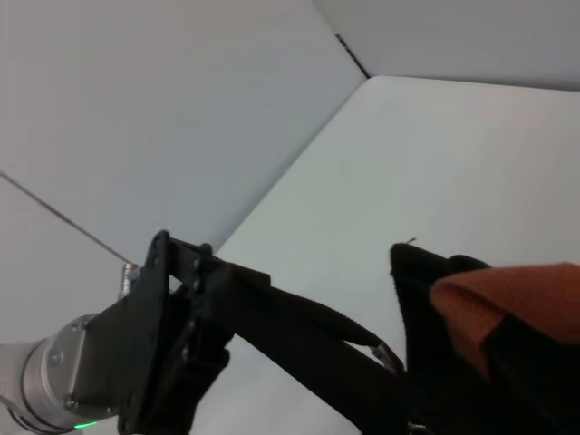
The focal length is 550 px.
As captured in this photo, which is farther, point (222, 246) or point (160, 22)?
point (222, 246)

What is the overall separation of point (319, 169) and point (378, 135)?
8.9cm

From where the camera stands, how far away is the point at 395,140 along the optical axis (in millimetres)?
641

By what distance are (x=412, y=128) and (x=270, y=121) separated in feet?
0.668

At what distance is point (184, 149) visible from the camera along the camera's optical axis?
2.283 ft

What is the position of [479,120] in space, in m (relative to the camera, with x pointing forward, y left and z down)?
(0.567, -0.188, -0.100)

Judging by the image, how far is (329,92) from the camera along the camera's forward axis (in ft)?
2.540

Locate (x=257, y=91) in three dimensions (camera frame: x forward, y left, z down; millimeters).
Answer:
(720, 50, -168)

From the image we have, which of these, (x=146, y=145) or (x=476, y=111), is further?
(x=146, y=145)

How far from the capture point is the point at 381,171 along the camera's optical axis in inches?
24.40

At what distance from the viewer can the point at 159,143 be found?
2.225ft

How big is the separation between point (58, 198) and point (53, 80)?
0.133 meters

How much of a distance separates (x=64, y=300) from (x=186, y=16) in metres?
0.371

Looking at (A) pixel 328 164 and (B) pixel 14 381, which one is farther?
(A) pixel 328 164

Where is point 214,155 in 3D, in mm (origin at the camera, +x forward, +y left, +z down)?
(718, 107, -83)

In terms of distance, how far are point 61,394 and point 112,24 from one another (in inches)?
18.74

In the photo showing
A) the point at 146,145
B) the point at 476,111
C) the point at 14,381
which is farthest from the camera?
the point at 146,145

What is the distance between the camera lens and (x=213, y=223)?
2.452 ft

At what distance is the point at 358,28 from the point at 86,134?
35.5 cm

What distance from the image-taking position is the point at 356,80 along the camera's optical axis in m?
0.788

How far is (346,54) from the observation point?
0.768 metres

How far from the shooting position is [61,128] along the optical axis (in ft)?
2.030

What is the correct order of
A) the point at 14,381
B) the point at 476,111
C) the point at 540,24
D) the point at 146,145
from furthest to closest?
the point at 146,145, the point at 476,111, the point at 540,24, the point at 14,381
